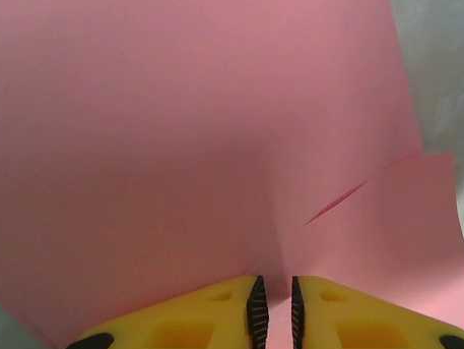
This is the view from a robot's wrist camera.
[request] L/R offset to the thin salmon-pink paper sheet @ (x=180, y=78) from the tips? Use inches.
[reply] left 0.7 inches
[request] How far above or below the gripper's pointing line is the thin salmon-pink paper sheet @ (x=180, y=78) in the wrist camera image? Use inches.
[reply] up 2.0 inches
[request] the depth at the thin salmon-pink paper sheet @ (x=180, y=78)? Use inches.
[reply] approximately 2.9 inches
